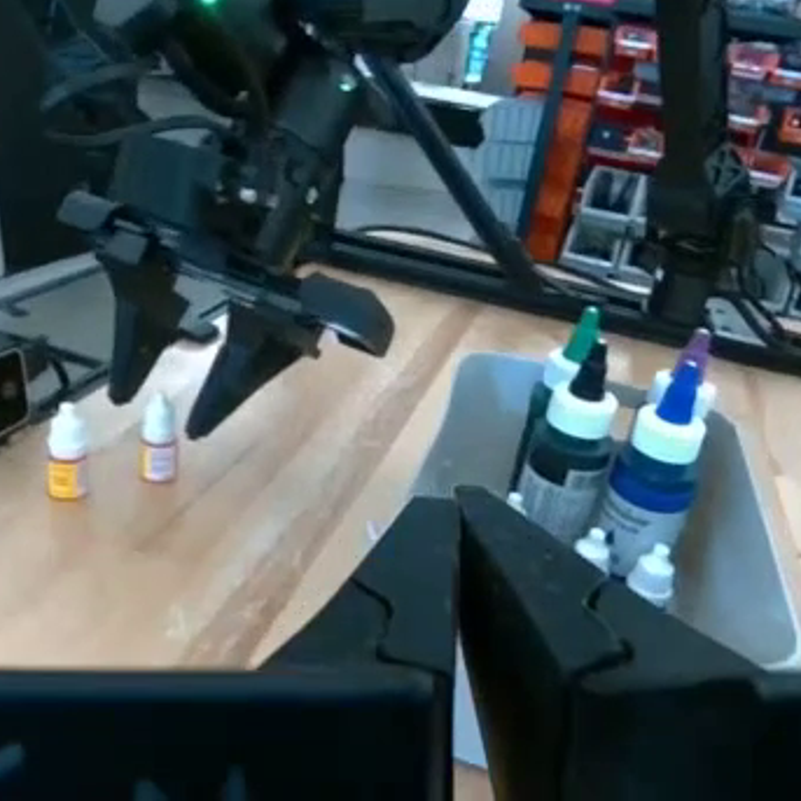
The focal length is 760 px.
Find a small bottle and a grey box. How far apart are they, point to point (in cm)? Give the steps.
Small bottle: at (66, 426), depth ≈ 35.4 cm
Grey box: at (732, 603), depth ≈ 29.2 cm
Difference across the image ≈ 29.2 cm
Depth difference = 35.4 − 29.2 = 6.2 cm
Total distance = √(difference across the image² + depth difference²) = √(29.2² + 6.2²) = 29.9 cm
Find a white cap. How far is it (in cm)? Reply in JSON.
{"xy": [652, 570], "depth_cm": 30.6}
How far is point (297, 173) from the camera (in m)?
0.38
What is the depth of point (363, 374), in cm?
54.2
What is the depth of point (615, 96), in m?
2.20
